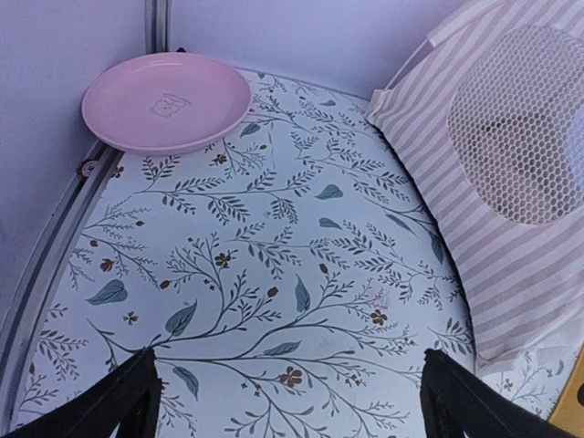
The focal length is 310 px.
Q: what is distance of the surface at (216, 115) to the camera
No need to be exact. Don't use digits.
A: Thirty-four centimetres.
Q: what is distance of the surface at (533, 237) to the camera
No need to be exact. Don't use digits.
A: Twenty centimetres.
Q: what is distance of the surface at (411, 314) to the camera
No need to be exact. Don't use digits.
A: Twenty-five centimetres.
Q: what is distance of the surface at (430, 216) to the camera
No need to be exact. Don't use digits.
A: Thirty-three centimetres.
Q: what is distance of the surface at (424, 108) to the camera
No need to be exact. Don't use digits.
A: Thirty-two centimetres.
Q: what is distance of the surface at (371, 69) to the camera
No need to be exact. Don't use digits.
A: Forty-three centimetres.
